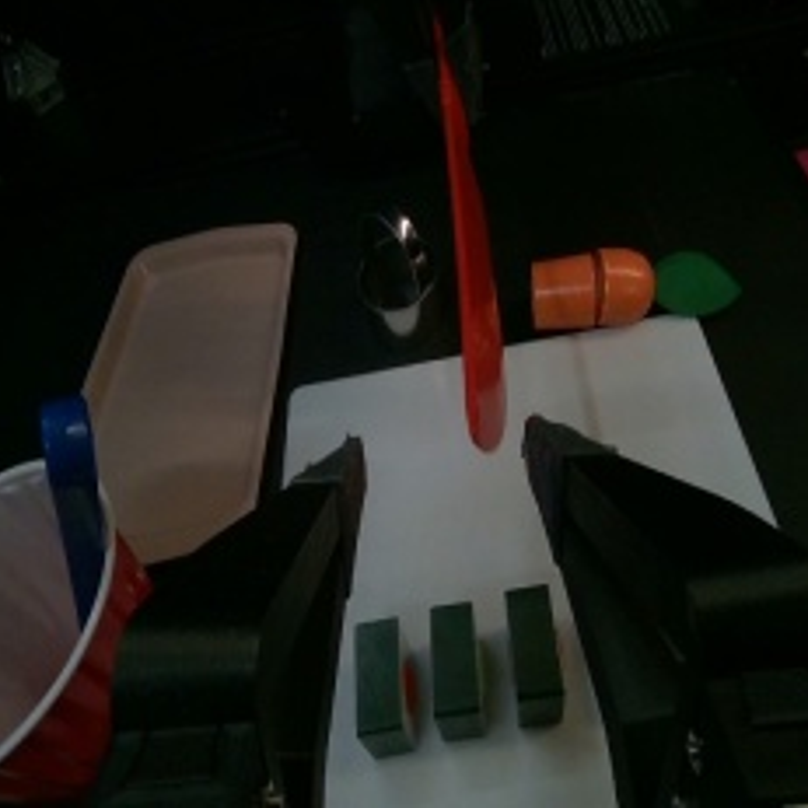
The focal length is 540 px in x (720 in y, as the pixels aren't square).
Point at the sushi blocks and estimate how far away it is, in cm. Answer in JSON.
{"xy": [435, 666], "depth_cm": 22.6}
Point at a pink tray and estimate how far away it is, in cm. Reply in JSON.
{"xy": [183, 351], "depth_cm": 39.2}
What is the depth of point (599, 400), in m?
0.318
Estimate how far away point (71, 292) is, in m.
0.449
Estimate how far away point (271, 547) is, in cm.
9.0
